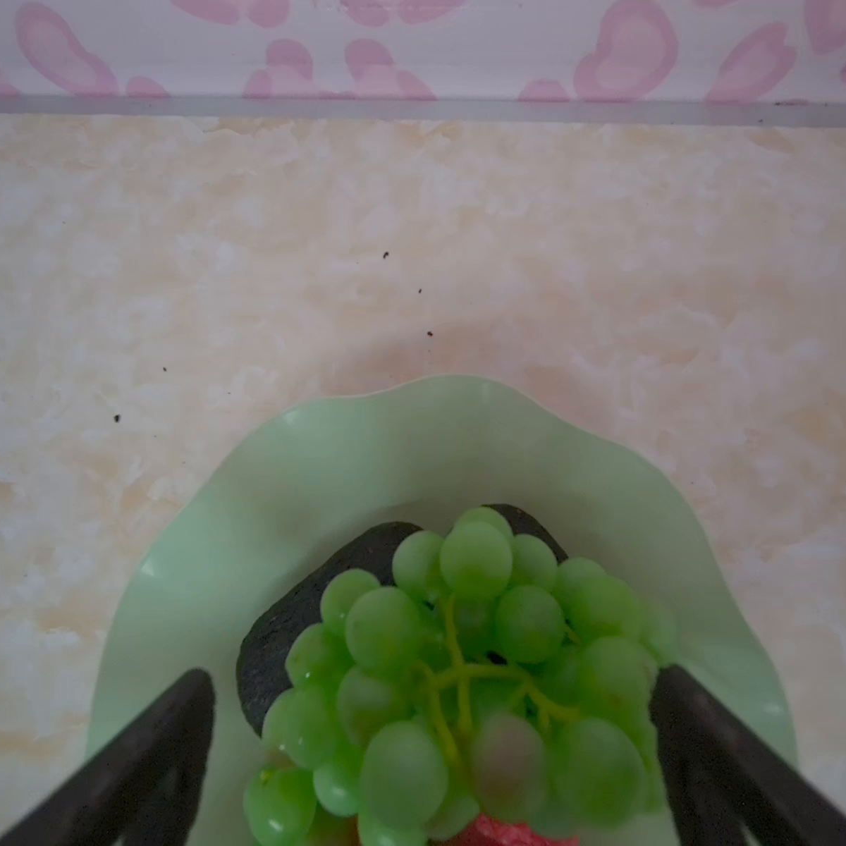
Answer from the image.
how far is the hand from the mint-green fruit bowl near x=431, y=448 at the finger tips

4 in

